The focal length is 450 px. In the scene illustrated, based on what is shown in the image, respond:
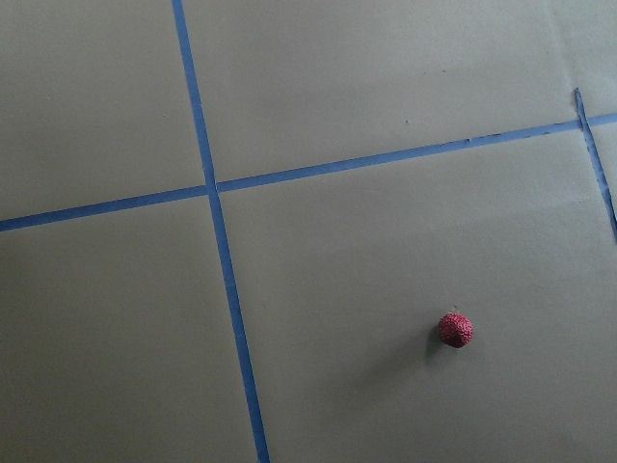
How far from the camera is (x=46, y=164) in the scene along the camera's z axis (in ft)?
1.35

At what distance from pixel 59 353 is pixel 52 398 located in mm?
38

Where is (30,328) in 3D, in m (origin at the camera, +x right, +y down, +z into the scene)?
(-0.242, 0.082, 0.388)

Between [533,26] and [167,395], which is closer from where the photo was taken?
[167,395]

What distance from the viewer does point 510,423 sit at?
42.2cm

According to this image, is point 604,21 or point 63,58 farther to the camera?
point 604,21

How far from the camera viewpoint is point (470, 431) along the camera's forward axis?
0.42 m

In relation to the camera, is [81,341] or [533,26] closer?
[81,341]

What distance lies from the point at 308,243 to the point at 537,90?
11.79 inches

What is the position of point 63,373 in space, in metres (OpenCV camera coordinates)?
(-0.212, 0.120, 0.385)

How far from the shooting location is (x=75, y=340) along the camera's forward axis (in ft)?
1.28

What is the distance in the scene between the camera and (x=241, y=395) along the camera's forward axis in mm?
399

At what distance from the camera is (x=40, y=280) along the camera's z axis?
395 millimetres

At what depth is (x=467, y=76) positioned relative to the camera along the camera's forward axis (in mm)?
472

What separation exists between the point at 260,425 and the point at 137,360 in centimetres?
12.3

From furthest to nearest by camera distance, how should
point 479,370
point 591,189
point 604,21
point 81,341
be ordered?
1. point 604,21
2. point 591,189
3. point 479,370
4. point 81,341

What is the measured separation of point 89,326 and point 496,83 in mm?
467

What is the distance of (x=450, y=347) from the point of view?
1.399 ft

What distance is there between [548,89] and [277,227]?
0.33m

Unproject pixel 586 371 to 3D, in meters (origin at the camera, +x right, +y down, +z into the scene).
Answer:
(0.272, 0.135, 0.437)

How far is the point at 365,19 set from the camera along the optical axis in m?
0.47

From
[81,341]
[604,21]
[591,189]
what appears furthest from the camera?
[604,21]

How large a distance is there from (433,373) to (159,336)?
0.25 metres
